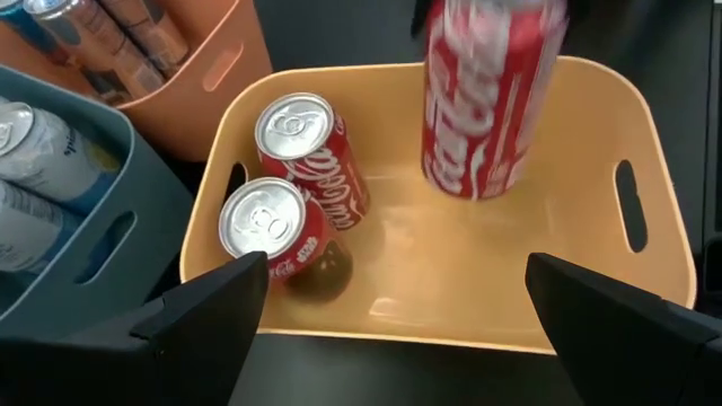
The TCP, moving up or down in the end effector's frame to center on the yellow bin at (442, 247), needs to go 86 millimeters down.
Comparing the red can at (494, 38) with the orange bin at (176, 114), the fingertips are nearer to the red can.
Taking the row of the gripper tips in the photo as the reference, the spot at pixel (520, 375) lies below it.
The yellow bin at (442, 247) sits 317 millimeters from the camera.
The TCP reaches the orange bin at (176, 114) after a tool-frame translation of 175 millimeters left, 23 millimeters up and 228 millimeters forward.
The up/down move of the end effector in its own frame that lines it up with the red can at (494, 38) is 69 millimeters up.
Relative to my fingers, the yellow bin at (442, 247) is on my right.
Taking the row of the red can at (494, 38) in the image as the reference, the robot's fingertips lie below it.
